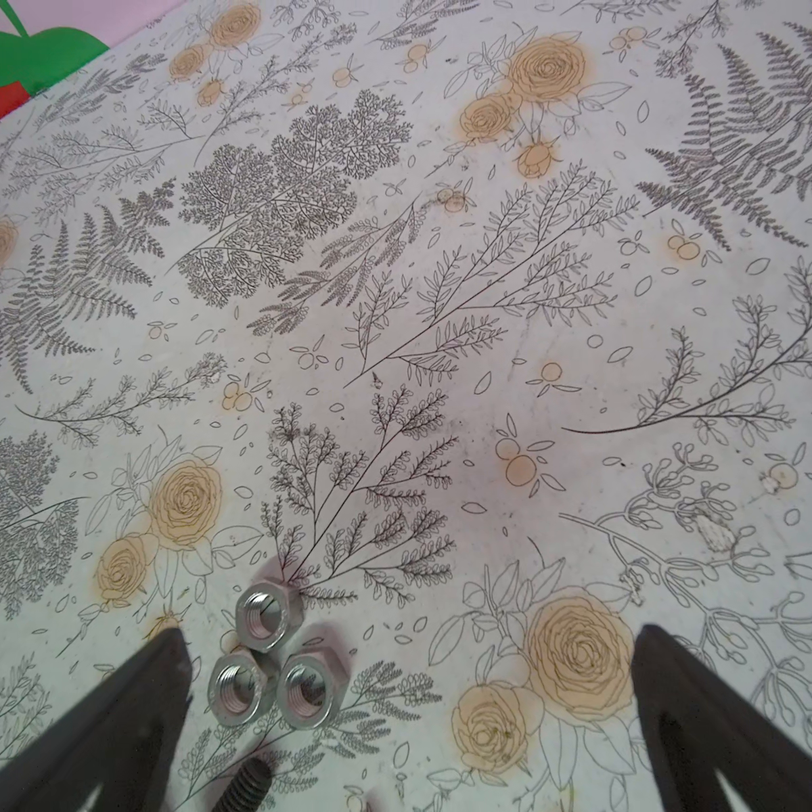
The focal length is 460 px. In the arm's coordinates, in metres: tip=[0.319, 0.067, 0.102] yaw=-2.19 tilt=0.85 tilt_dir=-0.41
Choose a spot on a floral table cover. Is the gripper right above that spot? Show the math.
Floral table cover: at (471, 353)
Where the gripper would land: (466, 624)
Error right in the image ~ 0.006 m
Error up in the image ~ 0.106 m
Image right, in the arm's axes = (cos(yaw), sin(yaw)) = (cos(-2.19), sin(-2.19)) = (-0.580, -0.814)
Image up, in the arm's axes = (-sin(yaw), cos(yaw)) = (0.814, -0.580)
Move = error right * image right + error up * image up = 0.006 * (-0.580, -0.814) + 0.106 * (0.814, -0.580) = (0.083, -0.066) m
Goal = tip + move = (0.319, 0.067) + (0.083, -0.066) = (0.402, 0.001) m
Length of the move = sqrt(0.083**2 + (-0.066)**2) = 0.106 m
Lined up (within 0.02 m)? 0.106 >= 0.02, so no
